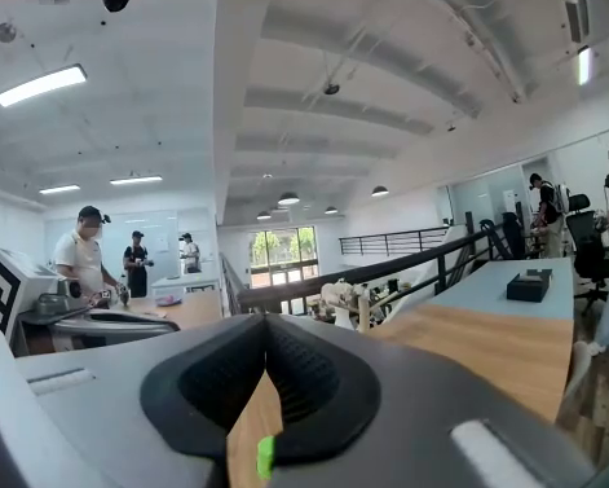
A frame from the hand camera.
How far back from the lens is the surface at <277, 229>?
Answer: Estimated at 6.59 meters.
How far back from the lens is the surface at <148, 184>?
Answer: Estimated at 3.99 meters.
How far back from the lens is the surface at <181, 254>?
Answer: Estimated at 4.50 meters.
How far back from the lens is the surface at <185, 321>?
Answer: Estimated at 1.12 meters.
How far back from the lens is the surface at <128, 185>?
Answer: Estimated at 3.74 meters.
